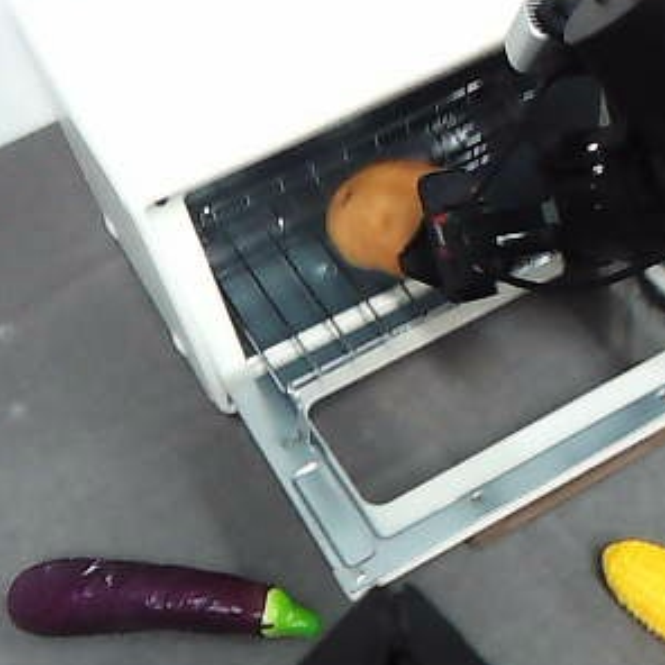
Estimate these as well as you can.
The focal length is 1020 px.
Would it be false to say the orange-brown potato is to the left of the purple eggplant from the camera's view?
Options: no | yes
yes
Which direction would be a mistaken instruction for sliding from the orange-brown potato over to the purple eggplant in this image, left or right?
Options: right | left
right
